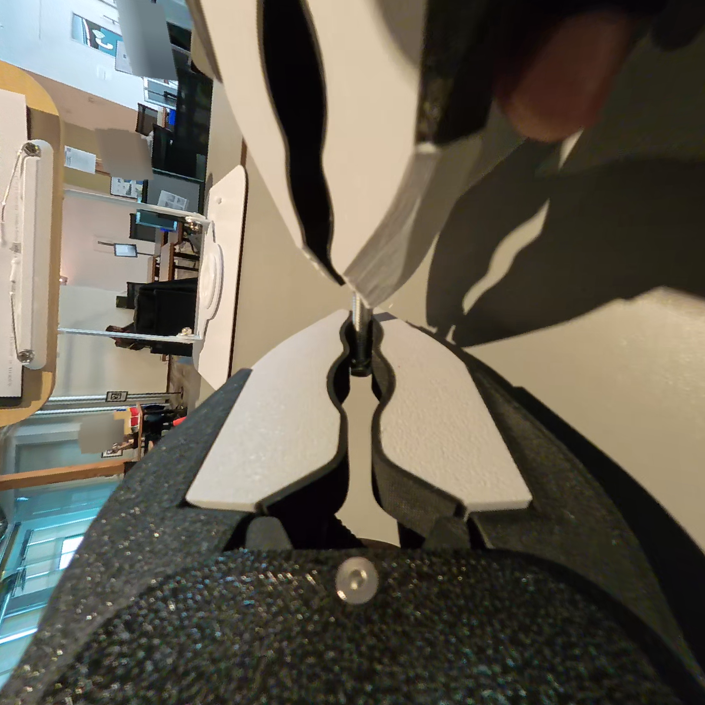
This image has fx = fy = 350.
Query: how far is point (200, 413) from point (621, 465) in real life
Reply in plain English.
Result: The distance from point (621, 465) to point (200, 413) is 10.1 centimeters.
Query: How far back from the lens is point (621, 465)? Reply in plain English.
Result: The z-distance from the camera to point (621, 465) is 8.4 centimeters.
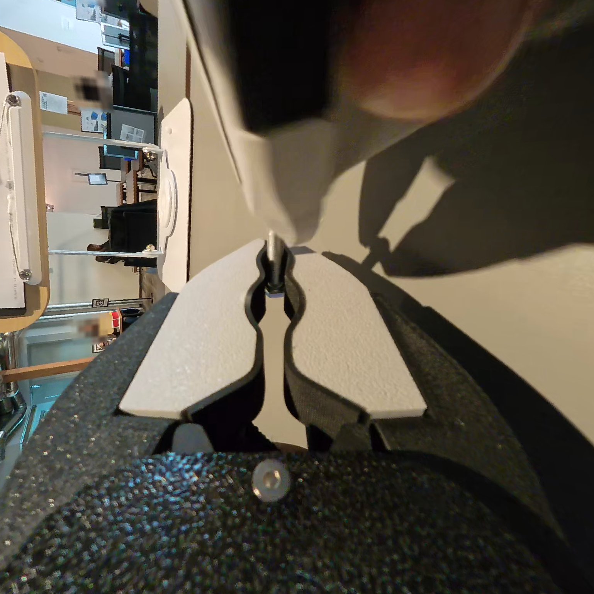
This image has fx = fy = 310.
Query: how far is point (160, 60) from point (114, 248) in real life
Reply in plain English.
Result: The distance from point (114, 248) to point (160, 60) is 304.4 centimeters.
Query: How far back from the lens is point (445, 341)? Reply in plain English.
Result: The z-distance from the camera to point (445, 341) is 10.8 centimeters.
